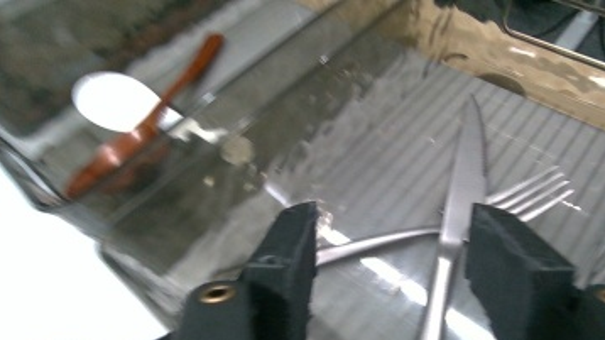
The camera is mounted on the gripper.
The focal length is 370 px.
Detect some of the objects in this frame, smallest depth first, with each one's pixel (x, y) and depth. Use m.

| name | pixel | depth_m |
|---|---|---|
| brown wooden handle utensil | [109, 158] | 0.219 |
| silver fork | [528, 200] | 0.219 |
| white spoon | [115, 102] | 0.254 |

